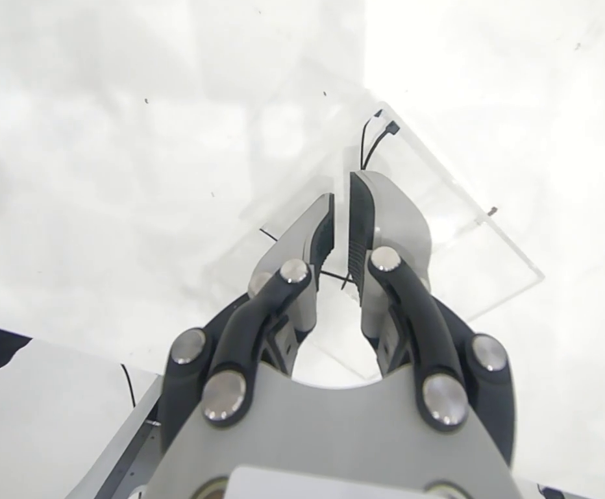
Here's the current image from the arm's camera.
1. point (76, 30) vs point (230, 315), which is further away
point (76, 30)
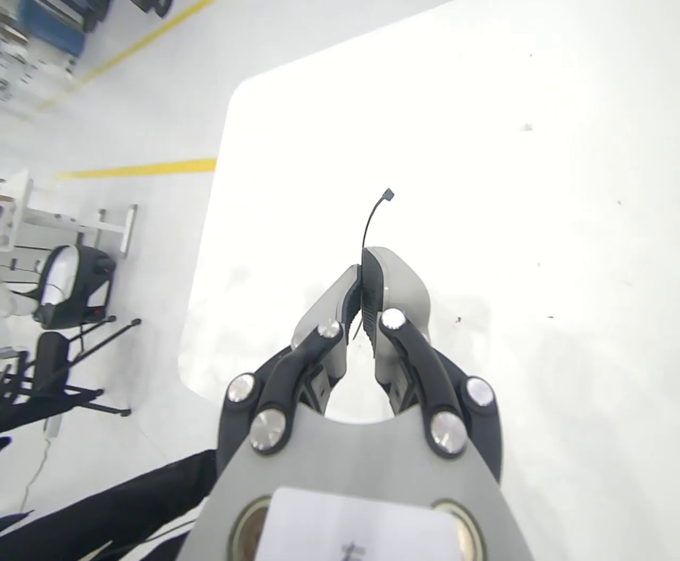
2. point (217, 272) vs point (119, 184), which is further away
point (119, 184)
